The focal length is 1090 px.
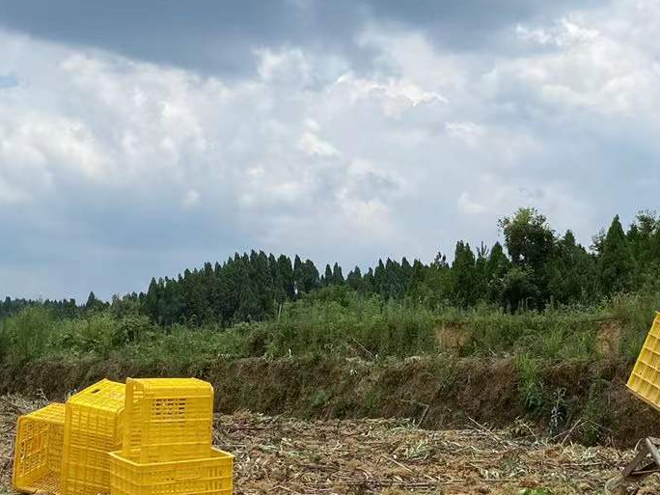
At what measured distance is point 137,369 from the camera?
2069cm

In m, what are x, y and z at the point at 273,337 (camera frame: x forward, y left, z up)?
(19.58, 0.95, -1.56)

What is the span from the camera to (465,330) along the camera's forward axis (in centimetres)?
1734

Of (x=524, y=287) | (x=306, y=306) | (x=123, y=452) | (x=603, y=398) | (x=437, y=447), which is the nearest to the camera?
(x=123, y=452)

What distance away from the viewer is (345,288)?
2271cm

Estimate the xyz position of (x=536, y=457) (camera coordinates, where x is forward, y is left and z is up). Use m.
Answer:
(9.84, -1.87, -1.88)

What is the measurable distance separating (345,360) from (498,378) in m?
3.49

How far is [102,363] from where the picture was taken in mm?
21184

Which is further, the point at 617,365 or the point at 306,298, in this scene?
the point at 306,298

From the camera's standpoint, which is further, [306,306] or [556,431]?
[306,306]

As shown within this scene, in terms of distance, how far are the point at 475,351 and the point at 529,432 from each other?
11.7ft

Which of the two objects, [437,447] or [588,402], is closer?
[437,447]

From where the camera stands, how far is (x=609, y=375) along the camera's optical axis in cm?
1289

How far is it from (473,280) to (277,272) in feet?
74.5

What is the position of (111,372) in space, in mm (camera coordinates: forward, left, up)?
(20730, 3949, -2261)

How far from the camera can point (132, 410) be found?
20.2 feet

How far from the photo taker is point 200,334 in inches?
859

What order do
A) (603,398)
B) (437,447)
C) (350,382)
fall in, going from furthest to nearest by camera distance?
(350,382)
(603,398)
(437,447)

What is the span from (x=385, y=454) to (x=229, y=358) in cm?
970

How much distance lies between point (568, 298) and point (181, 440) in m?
24.9

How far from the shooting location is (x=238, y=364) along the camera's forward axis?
1864 cm

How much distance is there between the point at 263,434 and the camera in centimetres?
1240

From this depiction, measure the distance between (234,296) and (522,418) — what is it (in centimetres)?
3631
